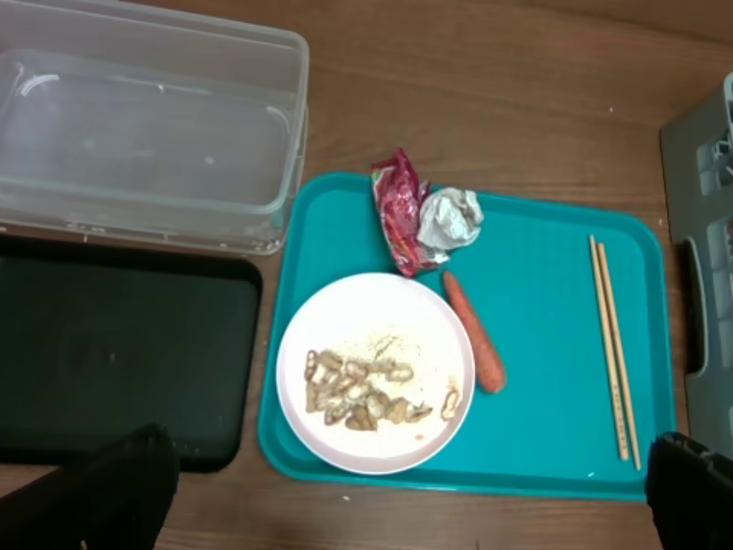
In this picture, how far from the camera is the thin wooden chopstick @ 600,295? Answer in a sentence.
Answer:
The thin wooden chopstick @ 600,295 sits 54.7 centimeters from the camera.
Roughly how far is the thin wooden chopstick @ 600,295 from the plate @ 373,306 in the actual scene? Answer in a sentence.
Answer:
As the crow flies, the thin wooden chopstick @ 600,295 to the plate @ 373,306 is 25.3 centimeters.
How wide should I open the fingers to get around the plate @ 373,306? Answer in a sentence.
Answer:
Side to side, the width of the plate @ 373,306 is about 18.6 centimeters.
